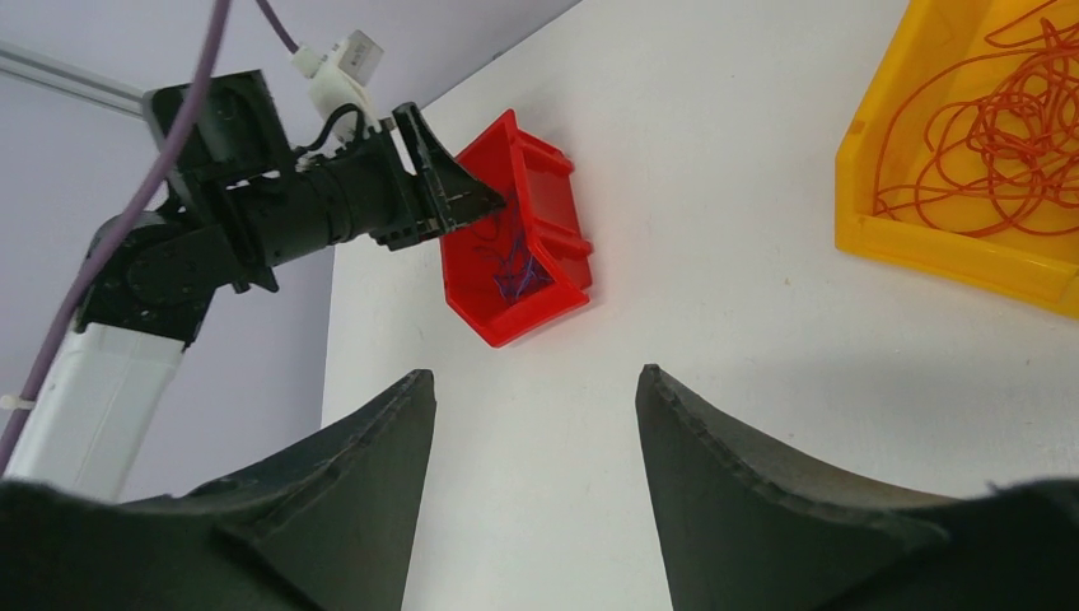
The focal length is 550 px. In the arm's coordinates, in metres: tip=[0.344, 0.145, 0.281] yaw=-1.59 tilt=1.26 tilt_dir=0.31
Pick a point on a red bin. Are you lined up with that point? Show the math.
Red bin: pixel (514, 257)
Spot straight below the gripper: (848, 412)
Gap right in the image ≈ -0.254 m
Gap up in the image ≈ 0.151 m
Image right, in the arm's axes = (cos(yaw), sin(yaw)) = (cos(-1.59), sin(-1.59)) = (-0.019, -1.000)
Image up, in the arm's axes = (-sin(yaw), cos(yaw)) = (1.000, -0.019)
Move = gap right × image right + gap up × image up = -0.254 × (-0.019, -1.000) + 0.151 × (1.000, -0.019) = (0.156, 0.251) m
Target = tip + move = (0.344, 0.145) + (0.156, 0.251) = (0.500, 0.396) m
Distance to move = √(0.156² + 0.251²) = 0.296 m
Lined up (within 0.02 m)? 0.296 ≥ 0.02, so no
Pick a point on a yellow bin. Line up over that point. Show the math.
Yellow bin: pixel (1017, 264)
Spot straight below the gripper: (848, 412)
Gap right in the image ≈ 0.093 m
Gap up in the image ≈ 0.062 m
Image right, in the arm's axes = (cos(yaw), sin(yaw)) = (cos(-1.59), sin(-1.59)) = (-0.019, -1.000)
Image up, in the arm's axes = (-sin(yaw), cos(yaw)) = (1.000, -0.019)
Move = gap right × image right + gap up × image up = 0.093 × (-0.019, -1.000) + 0.062 × (1.000, -0.019) = (0.060, -0.094) m
Target = tip + move = (0.344, 0.145) + (0.060, -0.094) = (0.404, 0.051) m
Distance to move = √(0.060² + (-0.094)²) = 0.112 m
Lined up to begin with (within 0.02 m)? 0.112 ≥ 0.02, so no
